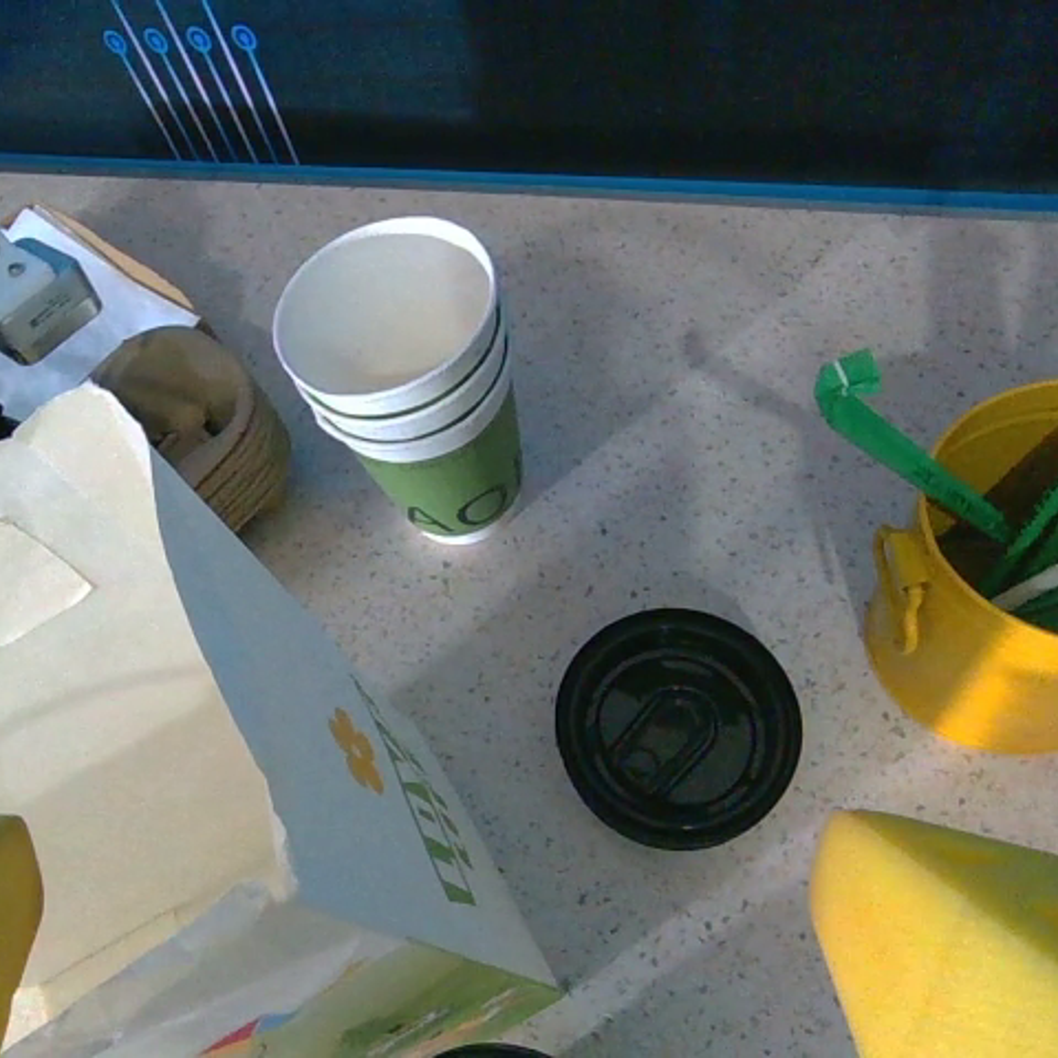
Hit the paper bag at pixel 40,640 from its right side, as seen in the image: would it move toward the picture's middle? no
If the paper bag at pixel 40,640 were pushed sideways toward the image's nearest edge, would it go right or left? left
